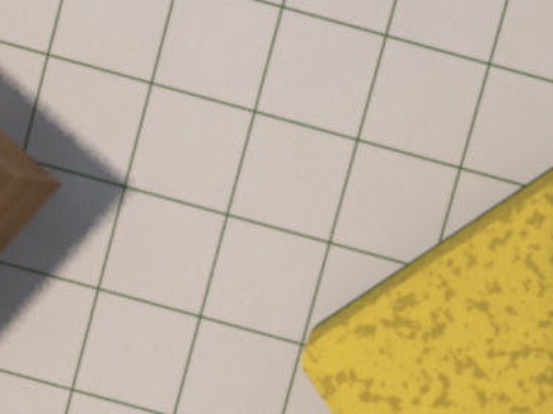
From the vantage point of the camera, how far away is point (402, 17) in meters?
0.177

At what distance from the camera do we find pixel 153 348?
180 millimetres

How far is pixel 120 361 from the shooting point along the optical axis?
0.180 meters

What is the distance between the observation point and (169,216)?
180 millimetres

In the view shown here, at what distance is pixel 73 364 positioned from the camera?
0.181m

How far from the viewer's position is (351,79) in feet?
0.584

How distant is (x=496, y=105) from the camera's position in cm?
17.5

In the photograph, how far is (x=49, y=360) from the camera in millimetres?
181

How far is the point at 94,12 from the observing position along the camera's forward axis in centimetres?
18.3

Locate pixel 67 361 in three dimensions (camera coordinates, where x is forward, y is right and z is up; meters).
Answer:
(0.181, -0.044, -0.033)

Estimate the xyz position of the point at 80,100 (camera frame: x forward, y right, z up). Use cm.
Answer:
(18.3, -4.0, 2.2)
